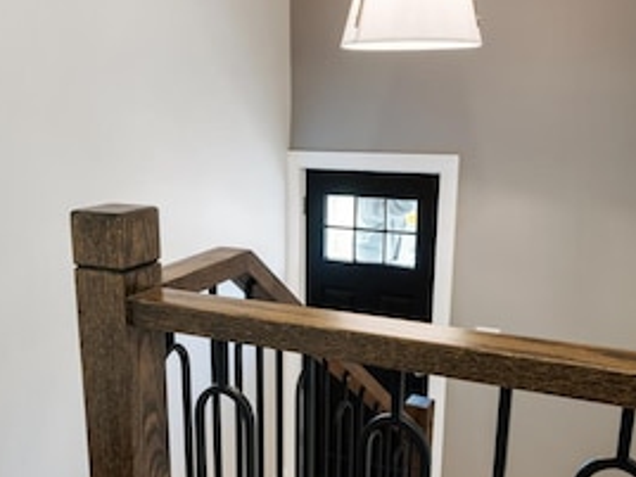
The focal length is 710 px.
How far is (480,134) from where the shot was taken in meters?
3.76

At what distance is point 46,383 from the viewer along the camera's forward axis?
2552mm

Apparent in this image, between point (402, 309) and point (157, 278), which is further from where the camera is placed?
point (402, 309)

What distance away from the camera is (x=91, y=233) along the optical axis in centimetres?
98

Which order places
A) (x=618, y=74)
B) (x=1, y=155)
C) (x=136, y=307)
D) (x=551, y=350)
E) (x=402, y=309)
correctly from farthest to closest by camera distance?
(x=402, y=309)
(x=618, y=74)
(x=1, y=155)
(x=136, y=307)
(x=551, y=350)

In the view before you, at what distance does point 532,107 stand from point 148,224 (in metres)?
2.99

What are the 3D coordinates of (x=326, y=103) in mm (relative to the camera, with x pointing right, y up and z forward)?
(37, 753, 4082)

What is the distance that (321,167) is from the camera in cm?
414

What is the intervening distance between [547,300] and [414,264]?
0.73 metres

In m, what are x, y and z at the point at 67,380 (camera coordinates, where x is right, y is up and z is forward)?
(-0.96, -0.55, 2.63)

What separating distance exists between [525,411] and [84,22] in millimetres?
2874

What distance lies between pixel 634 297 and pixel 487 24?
153 cm

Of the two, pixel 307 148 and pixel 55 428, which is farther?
pixel 307 148

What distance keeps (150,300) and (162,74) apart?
226 cm

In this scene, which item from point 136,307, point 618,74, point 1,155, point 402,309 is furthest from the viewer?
point 402,309

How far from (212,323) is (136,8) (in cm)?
227

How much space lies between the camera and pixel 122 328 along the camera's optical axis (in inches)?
39.4

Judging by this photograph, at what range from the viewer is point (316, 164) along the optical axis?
4146 millimetres

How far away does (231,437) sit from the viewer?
11.9 ft

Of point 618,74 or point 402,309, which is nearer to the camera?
point 618,74

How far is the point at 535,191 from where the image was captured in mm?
3673

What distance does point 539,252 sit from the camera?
369cm

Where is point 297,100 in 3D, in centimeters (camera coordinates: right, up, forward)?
(-13, 78, 415)
